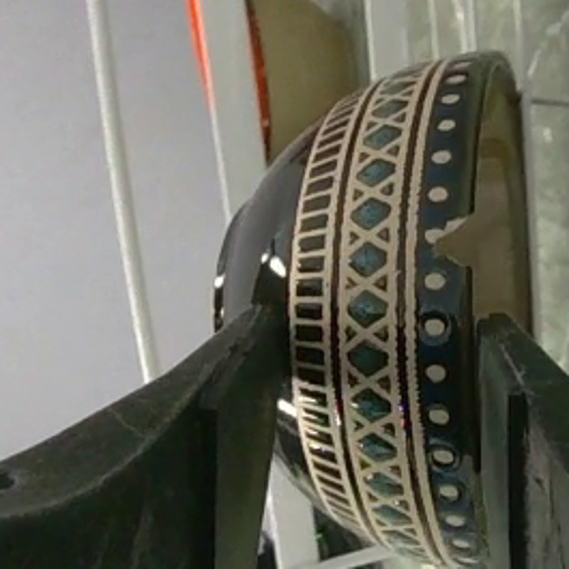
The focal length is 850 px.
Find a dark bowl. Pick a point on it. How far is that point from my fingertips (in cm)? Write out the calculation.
Where the fingertips would meet: at (395, 319), depth ~ 14.9 cm
Dark bowl: at (381, 228), depth ~ 14.5 cm
Ahead = object depth - fingertip depth = 14.5 - 14.9 = -0.4 cm
Right of the fingertips ~ -0.2 cm
Down from the fingertips ~ -1.6 cm
Straight-line distance = sqrt(ahead**2 + right**2 + down**2) = sqrt((-0.4)**2 + (-0.2)**2 + (-1.6)**2) = 1.7 cm
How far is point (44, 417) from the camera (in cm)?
91.5
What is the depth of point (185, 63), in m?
0.91
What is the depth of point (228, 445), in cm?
8.9
